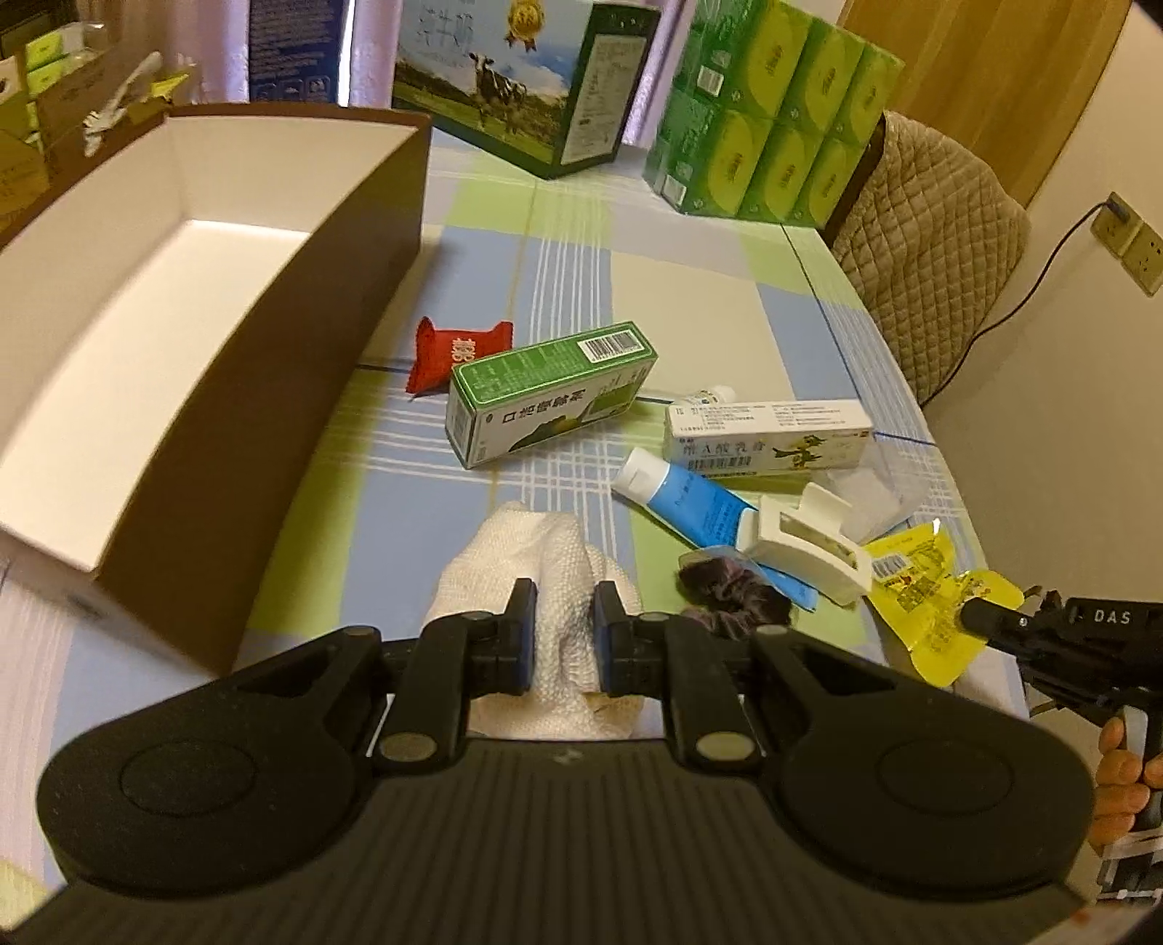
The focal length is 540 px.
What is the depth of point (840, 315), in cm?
49.2
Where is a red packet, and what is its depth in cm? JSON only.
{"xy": [442, 349], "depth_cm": 30.9}
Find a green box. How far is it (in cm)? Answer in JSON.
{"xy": [518, 398], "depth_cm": 26.1}
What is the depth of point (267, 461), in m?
0.21
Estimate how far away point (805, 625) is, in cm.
28.0
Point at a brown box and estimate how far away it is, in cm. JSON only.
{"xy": [195, 293], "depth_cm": 32.3}
